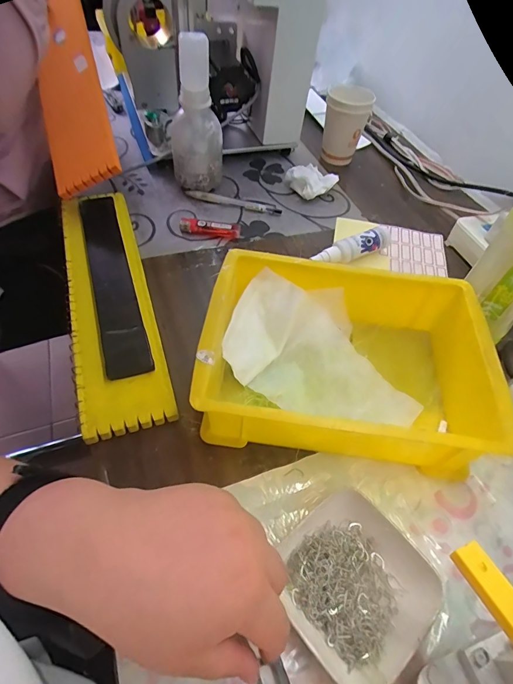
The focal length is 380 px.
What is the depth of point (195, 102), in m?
0.466
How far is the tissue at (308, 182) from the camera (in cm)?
56.7
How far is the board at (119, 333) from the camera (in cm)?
40.9
